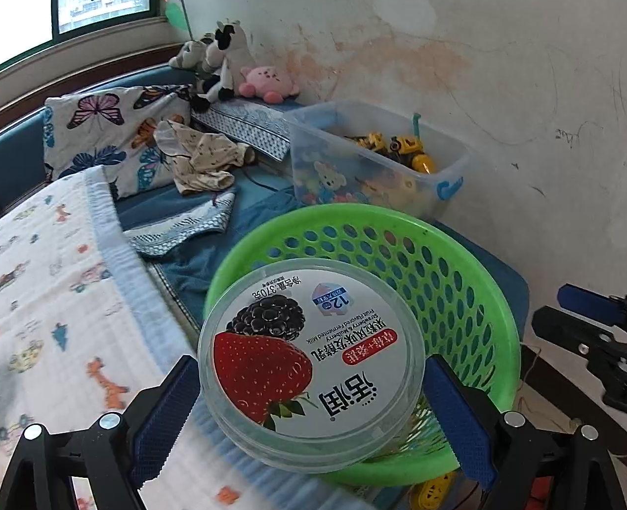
1. i need the depth for the green basket @ column 459, row 286
Give it in centimetres. Digits only.
29.9
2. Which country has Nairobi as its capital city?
Kenya
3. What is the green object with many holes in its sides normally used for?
It is normally used for holding or carrying things such as laundry.
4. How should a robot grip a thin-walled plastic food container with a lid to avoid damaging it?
Gently, by its sides, kept level
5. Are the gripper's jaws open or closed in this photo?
The gripper's jaws are open, spread apart on either side of the round container.
6. Point column 456, row 296 and point column 514, row 119: which is further from the camera?
point column 514, row 119
7. Work out which of point column 519, row 136 and the round yogurt tub @ column 311, row 365 is closer to the camera.
round yogurt tub @ column 311, row 365
